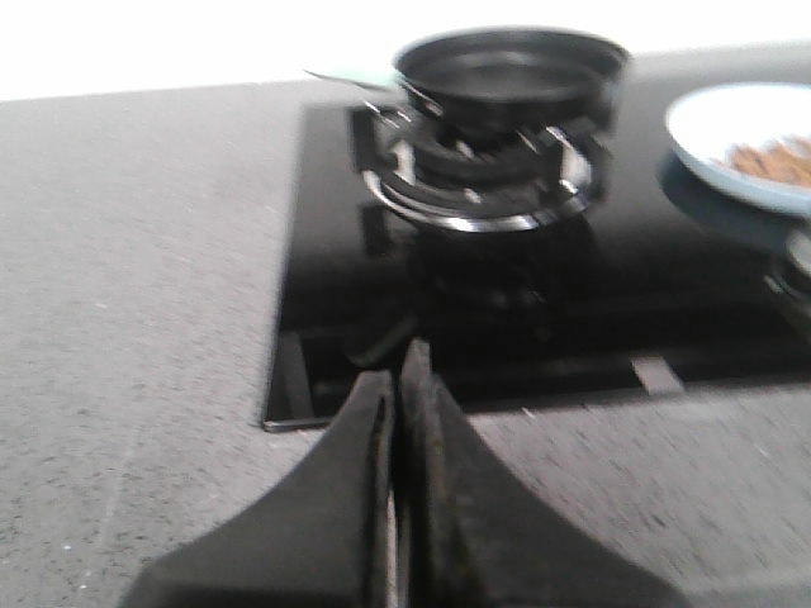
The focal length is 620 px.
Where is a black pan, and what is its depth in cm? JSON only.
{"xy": [491, 79], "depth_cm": 48.9}
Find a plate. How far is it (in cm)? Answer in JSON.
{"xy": [716, 119], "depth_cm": 53.0}
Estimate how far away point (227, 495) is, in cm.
26.6
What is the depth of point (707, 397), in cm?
29.7
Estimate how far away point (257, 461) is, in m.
0.280
